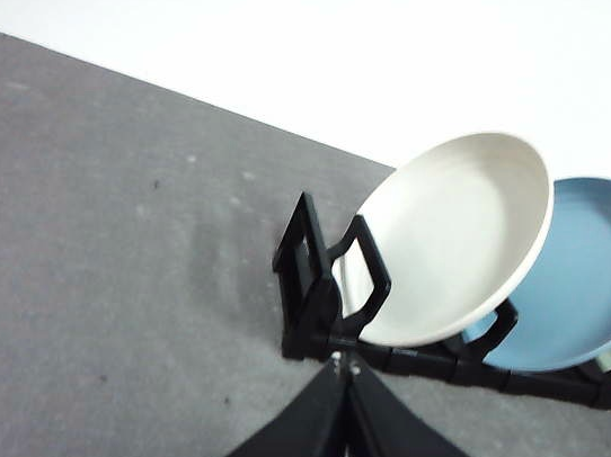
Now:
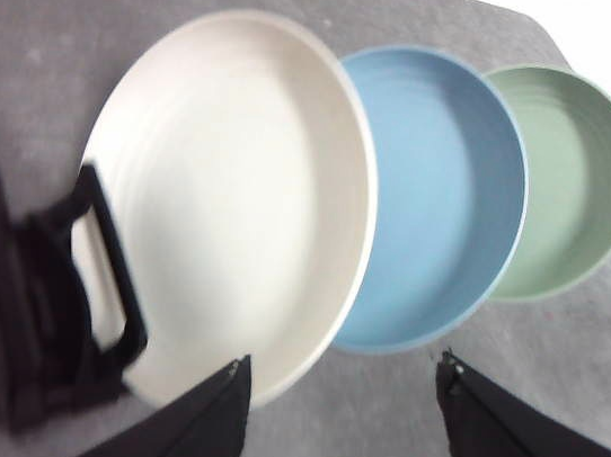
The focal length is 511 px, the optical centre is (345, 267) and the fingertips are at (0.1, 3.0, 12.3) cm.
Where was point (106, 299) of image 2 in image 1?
[357, 292]
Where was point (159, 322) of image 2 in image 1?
[387, 311]
